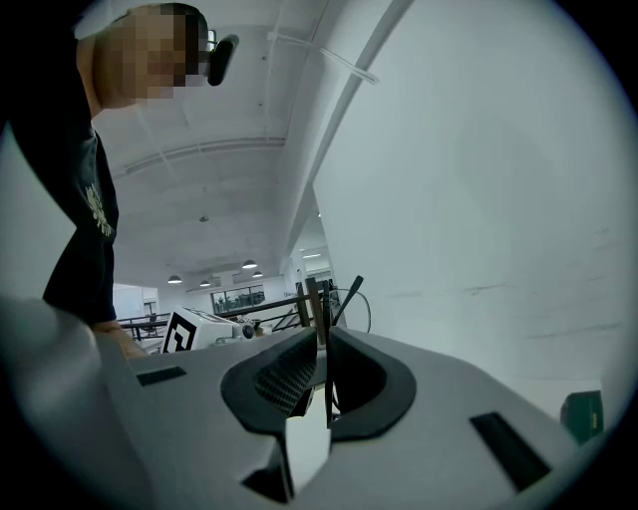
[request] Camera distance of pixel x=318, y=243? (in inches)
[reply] about 192.7 in
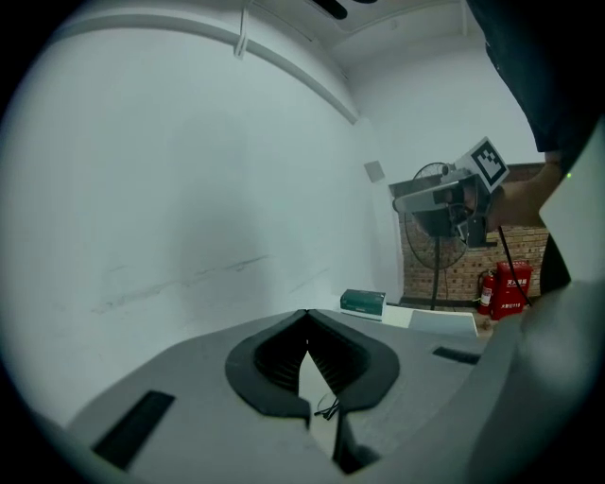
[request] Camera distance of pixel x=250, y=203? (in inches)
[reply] about 16.5 in
